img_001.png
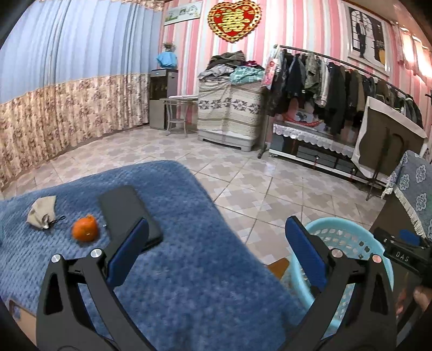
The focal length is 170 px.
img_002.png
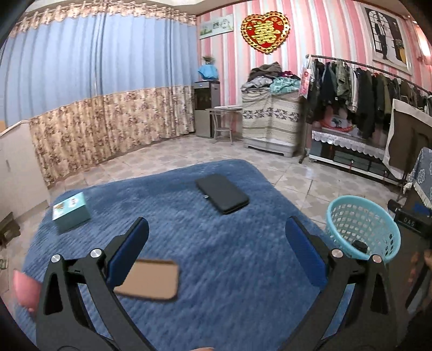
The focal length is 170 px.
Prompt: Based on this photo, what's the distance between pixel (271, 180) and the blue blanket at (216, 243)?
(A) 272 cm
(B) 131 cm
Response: B

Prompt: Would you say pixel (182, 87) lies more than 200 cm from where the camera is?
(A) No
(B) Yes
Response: B

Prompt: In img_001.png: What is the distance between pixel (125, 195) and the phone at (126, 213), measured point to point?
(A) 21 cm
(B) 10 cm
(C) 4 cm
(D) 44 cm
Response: C

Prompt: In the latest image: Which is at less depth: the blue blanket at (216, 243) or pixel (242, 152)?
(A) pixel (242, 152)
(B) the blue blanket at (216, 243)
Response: B

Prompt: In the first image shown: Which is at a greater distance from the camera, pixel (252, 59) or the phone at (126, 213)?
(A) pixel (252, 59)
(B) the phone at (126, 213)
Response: A

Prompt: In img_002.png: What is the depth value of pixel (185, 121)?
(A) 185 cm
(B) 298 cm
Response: B

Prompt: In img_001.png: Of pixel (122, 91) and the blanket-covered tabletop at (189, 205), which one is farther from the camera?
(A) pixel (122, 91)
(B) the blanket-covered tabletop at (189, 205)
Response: A

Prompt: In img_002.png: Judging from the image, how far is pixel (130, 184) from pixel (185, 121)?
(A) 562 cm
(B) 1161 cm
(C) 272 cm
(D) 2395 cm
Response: C

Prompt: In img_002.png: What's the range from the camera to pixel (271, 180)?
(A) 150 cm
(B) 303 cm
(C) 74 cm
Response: A

